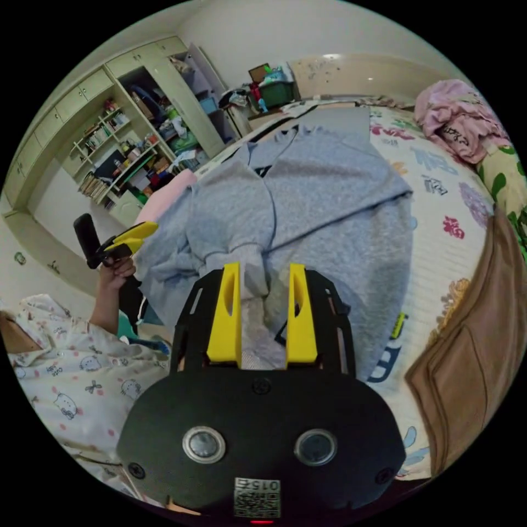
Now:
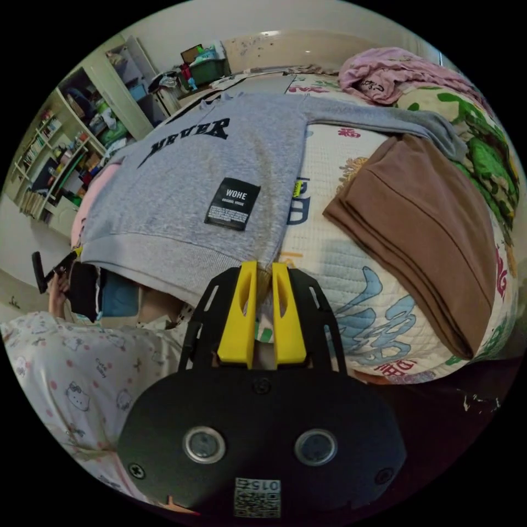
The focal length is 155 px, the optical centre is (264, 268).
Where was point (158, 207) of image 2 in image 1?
hidden
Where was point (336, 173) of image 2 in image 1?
[435, 309]
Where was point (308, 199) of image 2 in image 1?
[397, 350]
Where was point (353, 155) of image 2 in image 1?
[456, 274]
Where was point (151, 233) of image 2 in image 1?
hidden
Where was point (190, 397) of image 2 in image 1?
on the gripper
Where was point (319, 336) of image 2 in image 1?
on the gripper
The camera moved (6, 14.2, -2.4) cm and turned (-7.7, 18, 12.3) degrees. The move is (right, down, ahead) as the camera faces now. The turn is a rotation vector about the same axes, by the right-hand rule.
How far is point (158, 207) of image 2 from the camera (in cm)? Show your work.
Match in image 1: hidden, so can't triangulate
Estimated depth ≈ 23.5 cm
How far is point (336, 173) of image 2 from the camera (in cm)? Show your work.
Match in image 1: (435, 309)
Lens distortion: too large to triangulate
Estimated depth ≈ 21.2 cm
